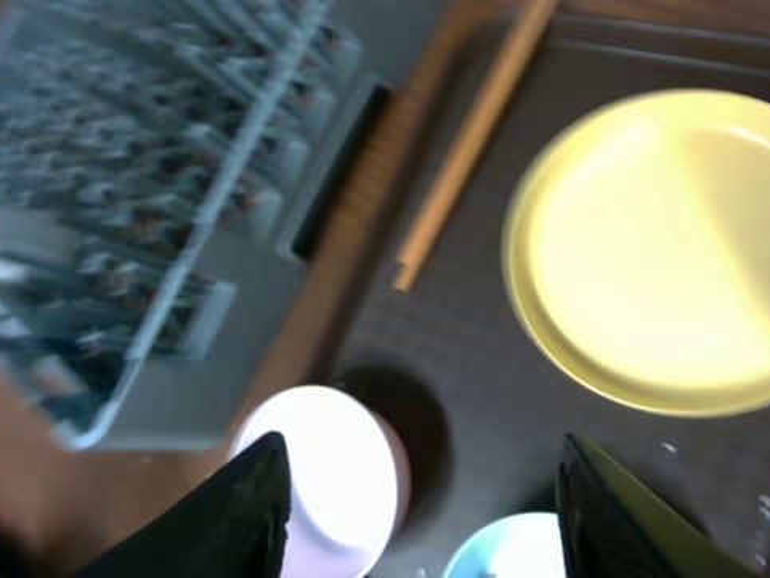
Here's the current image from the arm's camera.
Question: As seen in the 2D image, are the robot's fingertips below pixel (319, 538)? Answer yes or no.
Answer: No.

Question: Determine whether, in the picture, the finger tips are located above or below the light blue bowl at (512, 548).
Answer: Above.

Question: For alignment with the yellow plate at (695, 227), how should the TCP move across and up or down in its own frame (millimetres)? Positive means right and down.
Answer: 160, 22

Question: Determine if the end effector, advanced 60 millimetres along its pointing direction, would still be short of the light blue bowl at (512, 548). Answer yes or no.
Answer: Yes.

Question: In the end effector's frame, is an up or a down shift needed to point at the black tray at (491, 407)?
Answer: down

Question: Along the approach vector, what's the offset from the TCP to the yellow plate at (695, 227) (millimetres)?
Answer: 217

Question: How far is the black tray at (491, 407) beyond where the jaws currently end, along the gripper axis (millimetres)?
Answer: 193

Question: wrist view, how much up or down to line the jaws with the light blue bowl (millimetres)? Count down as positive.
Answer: 168

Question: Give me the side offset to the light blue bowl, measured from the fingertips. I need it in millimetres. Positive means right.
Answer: 50

